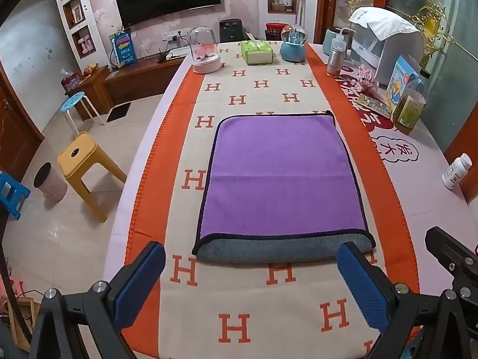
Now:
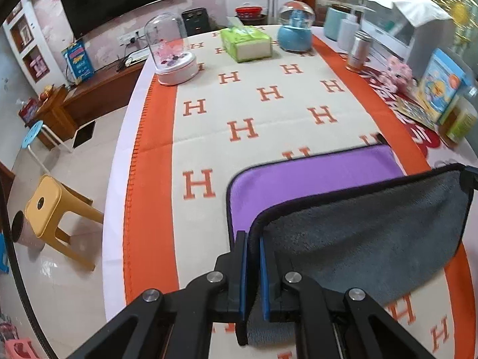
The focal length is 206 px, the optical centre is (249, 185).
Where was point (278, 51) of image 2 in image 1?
[279, 60]
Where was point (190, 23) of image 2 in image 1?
[226, 31]
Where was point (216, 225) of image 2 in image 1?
[209, 139]
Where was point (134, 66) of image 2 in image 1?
[173, 61]
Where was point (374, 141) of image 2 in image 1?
[322, 113]
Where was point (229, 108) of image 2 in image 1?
[234, 89]
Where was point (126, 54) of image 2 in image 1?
[168, 49]
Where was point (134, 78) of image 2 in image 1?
[171, 71]
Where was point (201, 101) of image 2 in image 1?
[217, 84]
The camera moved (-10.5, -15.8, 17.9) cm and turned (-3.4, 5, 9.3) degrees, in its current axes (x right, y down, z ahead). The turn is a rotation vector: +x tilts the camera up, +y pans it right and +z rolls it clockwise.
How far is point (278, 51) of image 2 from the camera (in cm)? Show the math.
In image 1: (279, 60)
Lens distortion: too large to triangulate
Depth ≈ 47.7 cm
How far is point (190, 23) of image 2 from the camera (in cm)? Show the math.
In image 1: (226, 31)
Lens distortion: too large to triangulate
Depth ≈ 122.7 cm
